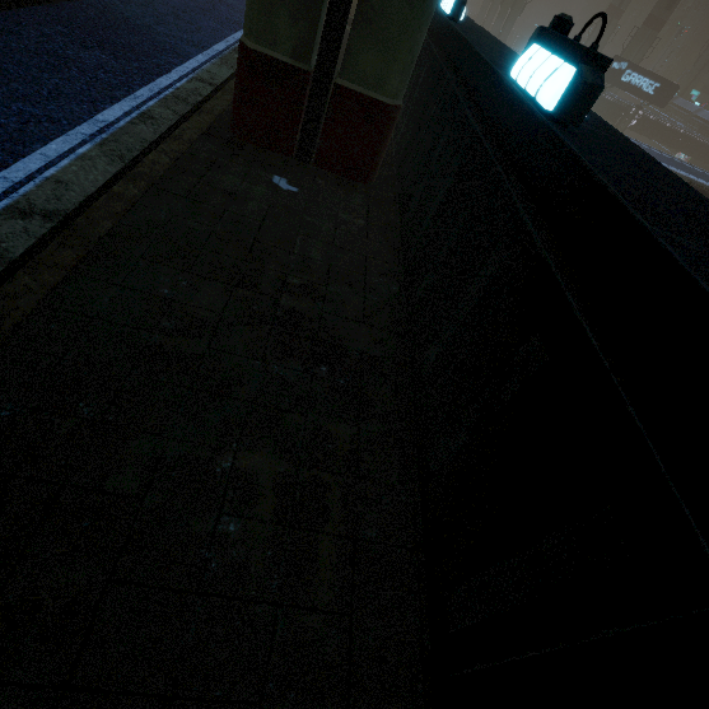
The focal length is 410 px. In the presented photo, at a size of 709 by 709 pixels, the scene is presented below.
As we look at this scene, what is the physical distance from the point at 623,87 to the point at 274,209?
51.4m

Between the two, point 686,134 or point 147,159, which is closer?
point 147,159

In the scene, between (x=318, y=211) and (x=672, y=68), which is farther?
(x=672, y=68)

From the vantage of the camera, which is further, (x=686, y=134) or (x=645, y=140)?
(x=645, y=140)

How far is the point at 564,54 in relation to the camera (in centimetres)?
291

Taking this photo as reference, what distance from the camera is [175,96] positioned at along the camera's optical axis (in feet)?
20.5

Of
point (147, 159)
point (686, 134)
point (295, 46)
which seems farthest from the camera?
point (686, 134)

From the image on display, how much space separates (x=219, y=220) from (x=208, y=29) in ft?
26.4

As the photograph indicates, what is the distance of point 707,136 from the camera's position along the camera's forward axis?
167 feet

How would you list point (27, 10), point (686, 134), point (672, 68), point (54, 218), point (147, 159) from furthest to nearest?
point (672, 68) > point (686, 134) > point (27, 10) > point (147, 159) > point (54, 218)

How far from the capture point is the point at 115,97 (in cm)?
555

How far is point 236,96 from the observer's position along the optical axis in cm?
567

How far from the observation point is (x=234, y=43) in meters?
9.38

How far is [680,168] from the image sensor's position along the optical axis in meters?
20.6

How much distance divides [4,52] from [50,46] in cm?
83

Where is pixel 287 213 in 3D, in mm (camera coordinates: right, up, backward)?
(-823, 1718, -4950)

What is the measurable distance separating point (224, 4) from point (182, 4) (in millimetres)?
2173

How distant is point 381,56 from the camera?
5.22 meters

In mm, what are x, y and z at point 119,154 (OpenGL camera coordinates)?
(-2675, 2277, -4635)

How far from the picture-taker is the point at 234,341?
3267 mm

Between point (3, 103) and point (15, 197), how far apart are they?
76.4 inches

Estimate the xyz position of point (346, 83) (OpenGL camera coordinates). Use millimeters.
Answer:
(-112, 3542, -5414)

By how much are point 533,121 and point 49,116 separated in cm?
516
